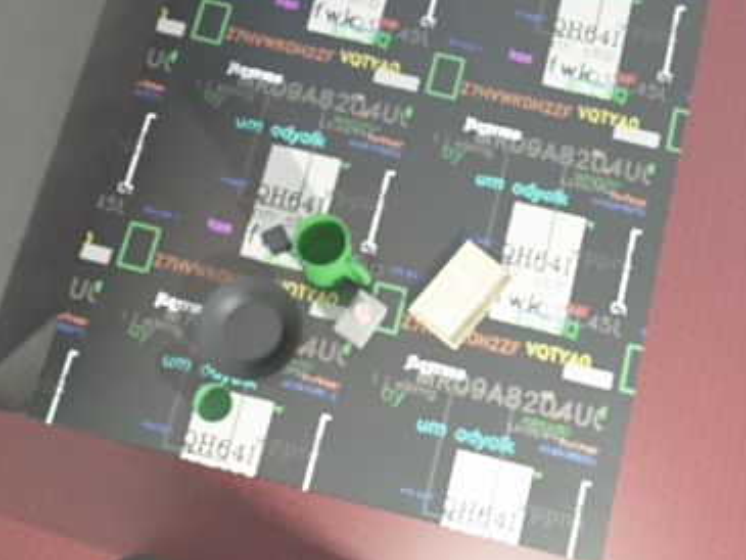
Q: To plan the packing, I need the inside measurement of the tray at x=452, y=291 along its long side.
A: 0.12 m.
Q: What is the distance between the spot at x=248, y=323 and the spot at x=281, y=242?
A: 0.12 m.
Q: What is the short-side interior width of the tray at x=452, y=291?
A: 0.08 m.
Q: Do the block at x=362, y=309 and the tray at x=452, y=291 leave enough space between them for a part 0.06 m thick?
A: No.
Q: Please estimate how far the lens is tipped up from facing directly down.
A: 13°.
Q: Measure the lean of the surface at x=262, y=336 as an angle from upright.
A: 90°.
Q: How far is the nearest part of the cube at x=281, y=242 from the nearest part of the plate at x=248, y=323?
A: 0.03 m.
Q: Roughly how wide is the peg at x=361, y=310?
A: 0.02 m.
